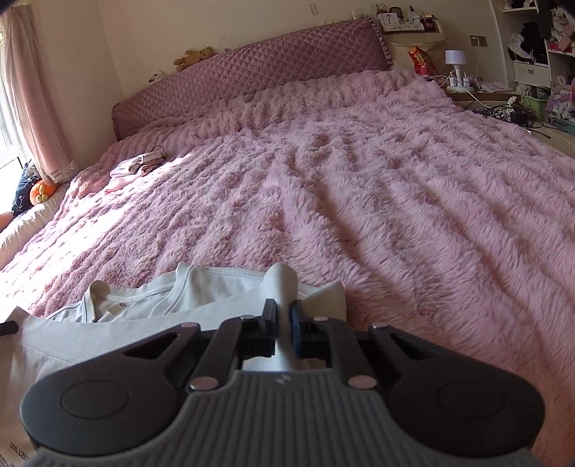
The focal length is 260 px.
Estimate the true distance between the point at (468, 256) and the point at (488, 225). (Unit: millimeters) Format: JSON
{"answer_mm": 58}
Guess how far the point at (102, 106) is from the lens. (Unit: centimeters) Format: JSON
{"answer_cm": 158.5}
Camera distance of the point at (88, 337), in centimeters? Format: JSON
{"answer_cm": 24.4}
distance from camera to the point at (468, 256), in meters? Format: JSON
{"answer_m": 0.190}
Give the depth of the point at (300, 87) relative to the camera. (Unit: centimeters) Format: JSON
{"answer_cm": 135.3}
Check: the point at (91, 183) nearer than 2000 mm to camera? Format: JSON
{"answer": true}
